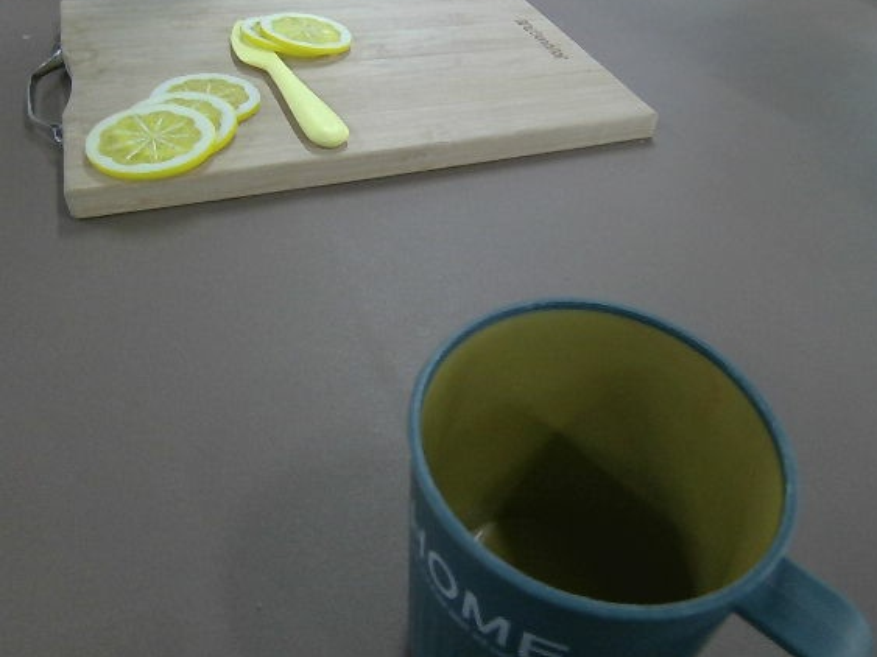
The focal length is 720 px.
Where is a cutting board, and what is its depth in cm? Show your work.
Position in the image: (458, 77)
Edges: (65, 109), (599, 65)
Size in the image = √((599 − 65)² + (109 − 65)²) = 536 px
Real size ≈ 32.2 cm
Distance from the camera = focal length × real size ÷ size in the image = 720 × 32.2 ÷ 536 = 43.3 cm
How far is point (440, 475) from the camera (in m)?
0.20
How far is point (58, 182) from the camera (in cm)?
35.9
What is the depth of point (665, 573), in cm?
21.2
